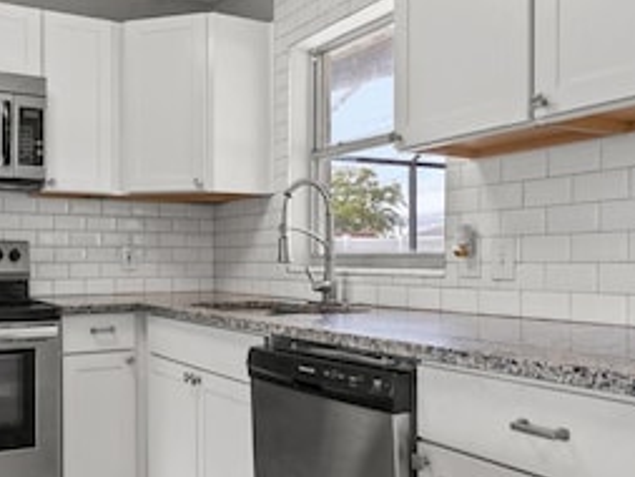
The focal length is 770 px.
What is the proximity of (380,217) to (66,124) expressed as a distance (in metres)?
1.40

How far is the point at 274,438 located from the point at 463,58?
3.62 ft

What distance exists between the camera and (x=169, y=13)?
13.0 feet

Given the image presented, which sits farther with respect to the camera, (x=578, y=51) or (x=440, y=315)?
(x=440, y=315)

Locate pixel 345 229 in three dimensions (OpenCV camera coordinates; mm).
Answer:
(97, -31, 3129)

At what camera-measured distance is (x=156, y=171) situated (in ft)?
10.8

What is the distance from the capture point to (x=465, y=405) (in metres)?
1.53

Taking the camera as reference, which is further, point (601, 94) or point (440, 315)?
point (440, 315)

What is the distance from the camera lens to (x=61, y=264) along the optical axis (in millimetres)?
3473

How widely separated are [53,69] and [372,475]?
2325mm

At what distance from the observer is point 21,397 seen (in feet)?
8.91

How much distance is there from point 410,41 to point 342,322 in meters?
0.81

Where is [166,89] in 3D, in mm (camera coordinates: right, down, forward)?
(-668, -648, 3316)

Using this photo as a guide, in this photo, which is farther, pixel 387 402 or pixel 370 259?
pixel 370 259

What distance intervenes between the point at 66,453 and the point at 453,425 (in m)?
1.84

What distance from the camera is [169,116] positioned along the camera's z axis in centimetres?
331

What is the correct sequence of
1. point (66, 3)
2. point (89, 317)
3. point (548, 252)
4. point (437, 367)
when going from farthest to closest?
point (66, 3) > point (89, 317) > point (548, 252) > point (437, 367)

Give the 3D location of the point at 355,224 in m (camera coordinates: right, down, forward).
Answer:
(0.13, -0.05, 3.08)

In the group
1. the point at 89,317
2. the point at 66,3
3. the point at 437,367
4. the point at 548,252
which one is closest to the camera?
the point at 437,367

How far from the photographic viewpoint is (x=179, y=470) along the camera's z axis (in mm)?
2741

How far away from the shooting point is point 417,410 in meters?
1.64

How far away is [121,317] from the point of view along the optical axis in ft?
9.86

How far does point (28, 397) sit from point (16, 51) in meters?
1.44
